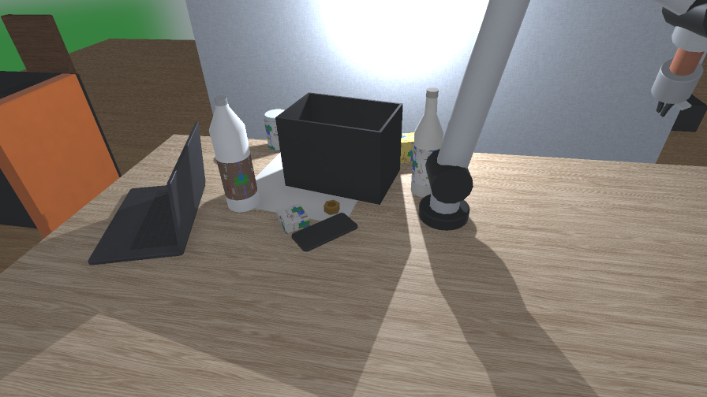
**How far is the phone at column 323, row 231 to the nut at column 331, row 207? (Unit: meters) Digits only.**
0.090

**the depth at the phone at column 323, row 231? (Unit: meters) Digits only.**
1.011

**Calculate the distance from point column 387, row 96 to the laptop at column 152, row 216. (Unit: meters) Digits only.**
0.985

**How much is the distance from point column 260, row 172 to the box at column 293, row 218? (Unit: meters) Digits only.**
0.315

